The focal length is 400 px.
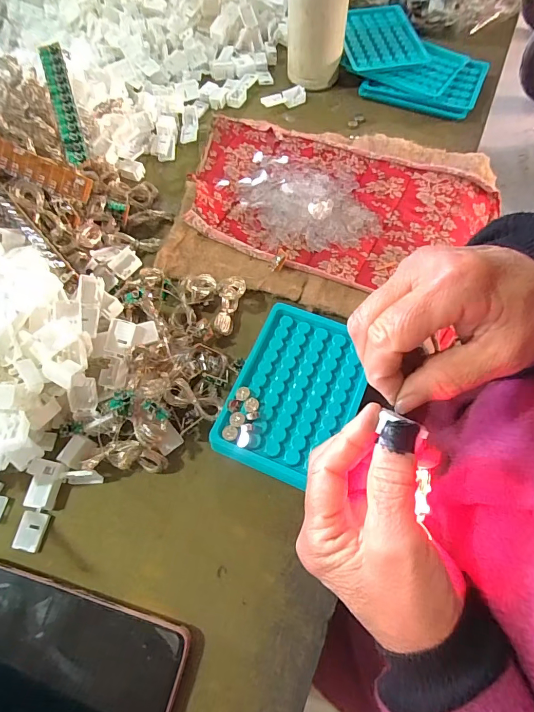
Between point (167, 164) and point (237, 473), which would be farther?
point (167, 164)

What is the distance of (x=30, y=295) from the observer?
0.300 metres

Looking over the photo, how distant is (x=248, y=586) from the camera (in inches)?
11.07

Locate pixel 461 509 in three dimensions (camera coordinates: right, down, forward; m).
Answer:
(0.125, 0.098, 0.256)

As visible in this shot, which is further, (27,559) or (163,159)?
(163,159)

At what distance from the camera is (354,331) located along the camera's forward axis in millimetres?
231

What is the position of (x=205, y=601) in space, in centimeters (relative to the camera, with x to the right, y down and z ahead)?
(-4.3, 17.1, 27.8)

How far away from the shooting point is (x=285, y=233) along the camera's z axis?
0.402 meters

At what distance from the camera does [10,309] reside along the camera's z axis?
0.292 metres

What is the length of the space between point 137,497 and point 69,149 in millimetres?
322

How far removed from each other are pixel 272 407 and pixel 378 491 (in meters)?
0.122

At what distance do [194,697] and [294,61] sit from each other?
618mm

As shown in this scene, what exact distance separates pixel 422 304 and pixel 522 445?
11.7 centimetres

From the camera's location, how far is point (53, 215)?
0.361 meters

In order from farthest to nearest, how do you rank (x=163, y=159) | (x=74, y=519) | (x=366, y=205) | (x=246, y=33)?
(x=246, y=33), (x=163, y=159), (x=366, y=205), (x=74, y=519)

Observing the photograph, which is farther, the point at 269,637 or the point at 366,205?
the point at 366,205

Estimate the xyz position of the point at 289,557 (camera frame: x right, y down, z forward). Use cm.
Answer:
(1.7, 14.6, 28.8)

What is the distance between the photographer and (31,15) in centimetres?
53.5

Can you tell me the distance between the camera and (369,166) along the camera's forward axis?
433 mm

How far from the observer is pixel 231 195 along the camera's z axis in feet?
1.400

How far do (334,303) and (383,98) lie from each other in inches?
11.89

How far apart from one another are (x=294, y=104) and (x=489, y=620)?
0.539 meters

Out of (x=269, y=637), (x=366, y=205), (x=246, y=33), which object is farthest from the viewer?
(x=246, y=33)
